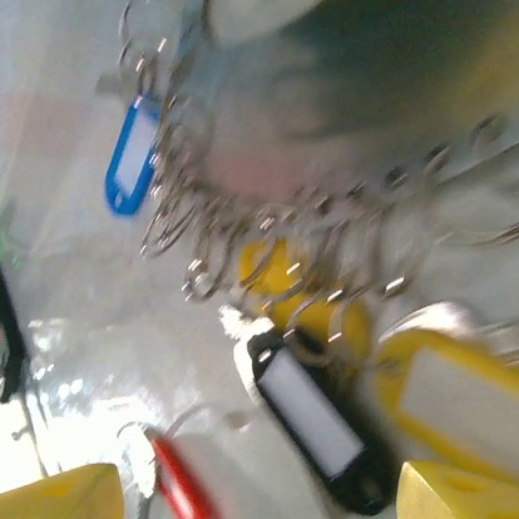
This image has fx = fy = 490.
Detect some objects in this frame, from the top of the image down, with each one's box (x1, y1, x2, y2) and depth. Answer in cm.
blue key tag: [105, 97, 159, 216], 18.8 cm
black key tag: [247, 330, 395, 515], 10.8 cm

